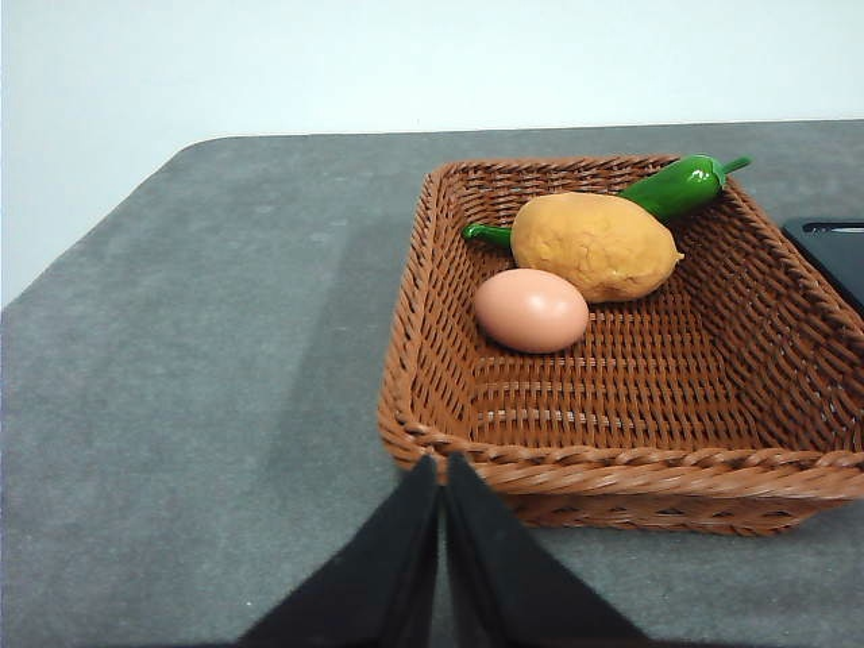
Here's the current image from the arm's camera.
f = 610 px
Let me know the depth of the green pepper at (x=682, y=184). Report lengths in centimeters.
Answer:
37.2 cm.
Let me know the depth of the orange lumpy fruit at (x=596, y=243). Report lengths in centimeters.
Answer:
32.9 cm.
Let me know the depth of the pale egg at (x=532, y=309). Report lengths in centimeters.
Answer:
30.4 cm.
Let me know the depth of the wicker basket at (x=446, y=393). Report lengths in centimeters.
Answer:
27.0 cm.
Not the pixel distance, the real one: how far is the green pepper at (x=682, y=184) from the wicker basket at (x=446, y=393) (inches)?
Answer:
8.3 in.
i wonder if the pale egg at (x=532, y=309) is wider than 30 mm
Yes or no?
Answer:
Yes.
